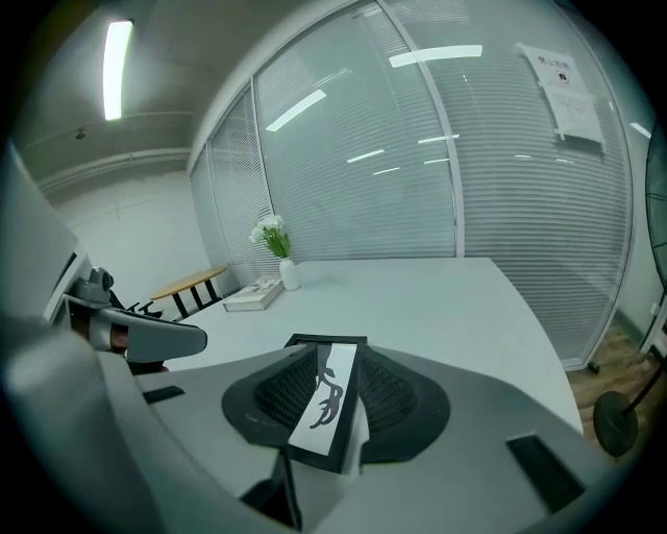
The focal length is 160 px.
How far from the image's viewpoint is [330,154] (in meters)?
0.712

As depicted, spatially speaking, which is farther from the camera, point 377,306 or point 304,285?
point 304,285

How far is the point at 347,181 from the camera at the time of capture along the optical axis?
72.3cm

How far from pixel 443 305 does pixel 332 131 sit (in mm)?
890

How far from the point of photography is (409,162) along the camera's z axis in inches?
21.75

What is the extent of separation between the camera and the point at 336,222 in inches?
32.70

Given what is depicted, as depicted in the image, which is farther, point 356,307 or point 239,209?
point 239,209

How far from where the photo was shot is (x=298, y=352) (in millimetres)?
95

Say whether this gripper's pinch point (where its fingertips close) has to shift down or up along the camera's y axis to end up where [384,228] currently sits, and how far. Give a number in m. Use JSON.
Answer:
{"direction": "up", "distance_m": 0.235}

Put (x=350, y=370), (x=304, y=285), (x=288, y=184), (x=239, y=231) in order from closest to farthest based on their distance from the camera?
(x=350, y=370)
(x=304, y=285)
(x=288, y=184)
(x=239, y=231)

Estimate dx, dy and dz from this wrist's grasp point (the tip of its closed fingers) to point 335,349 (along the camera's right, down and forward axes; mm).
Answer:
(8, 90, 149)

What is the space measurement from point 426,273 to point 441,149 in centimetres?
50.6

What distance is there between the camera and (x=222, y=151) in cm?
120.9

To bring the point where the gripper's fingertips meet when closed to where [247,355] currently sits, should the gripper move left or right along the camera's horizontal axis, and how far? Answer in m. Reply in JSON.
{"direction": "left", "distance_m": 0.173}

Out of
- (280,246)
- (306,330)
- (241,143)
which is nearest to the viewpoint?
(306,330)

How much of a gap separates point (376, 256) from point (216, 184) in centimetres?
192.6

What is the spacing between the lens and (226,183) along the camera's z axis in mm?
1305

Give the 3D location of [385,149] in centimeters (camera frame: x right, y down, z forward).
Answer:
(22.1, -51.9, 58.1)

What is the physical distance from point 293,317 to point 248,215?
121.9 cm

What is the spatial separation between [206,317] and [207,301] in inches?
96.07

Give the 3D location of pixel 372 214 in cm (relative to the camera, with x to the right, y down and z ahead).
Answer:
(17.9, -25.3, 71.3)

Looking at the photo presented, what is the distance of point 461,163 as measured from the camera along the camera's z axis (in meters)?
0.451

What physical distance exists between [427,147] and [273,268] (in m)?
1.290

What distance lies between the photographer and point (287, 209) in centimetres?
98.8

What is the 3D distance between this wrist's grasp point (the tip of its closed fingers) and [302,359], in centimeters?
2.2

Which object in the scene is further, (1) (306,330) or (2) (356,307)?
(2) (356,307)

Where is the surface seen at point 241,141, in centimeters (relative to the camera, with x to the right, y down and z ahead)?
(-79.9, -108.2, 101.6)
